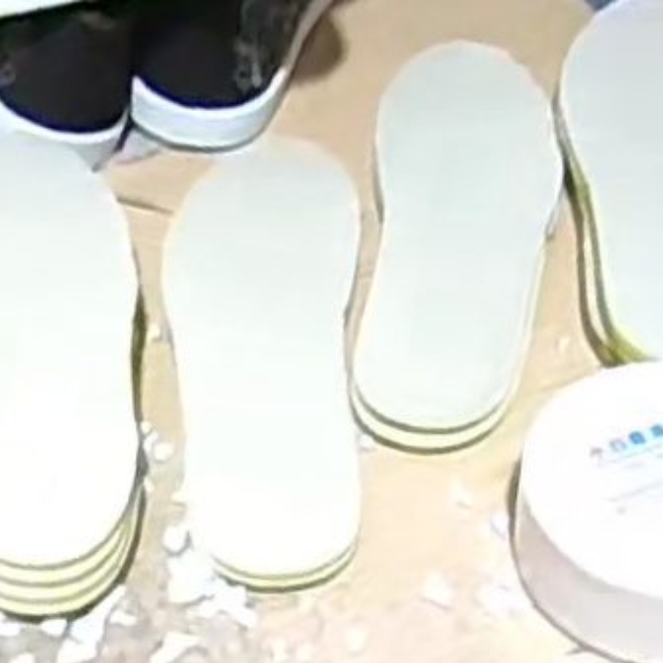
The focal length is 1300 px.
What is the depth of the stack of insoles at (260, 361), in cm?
56.3
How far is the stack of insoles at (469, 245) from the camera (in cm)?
60.1
